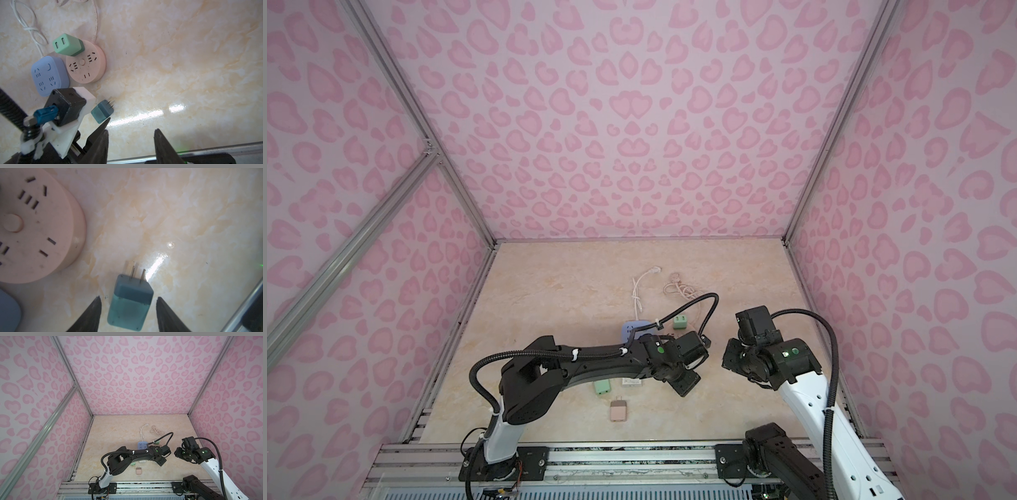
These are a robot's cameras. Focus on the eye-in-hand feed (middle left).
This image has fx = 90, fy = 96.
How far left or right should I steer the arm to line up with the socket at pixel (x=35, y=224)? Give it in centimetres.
It comes to 8.0 cm to the left.

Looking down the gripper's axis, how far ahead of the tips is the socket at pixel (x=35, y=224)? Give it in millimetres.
Looks like 21 mm.

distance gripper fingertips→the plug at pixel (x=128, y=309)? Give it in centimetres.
Distance is 0.8 cm.

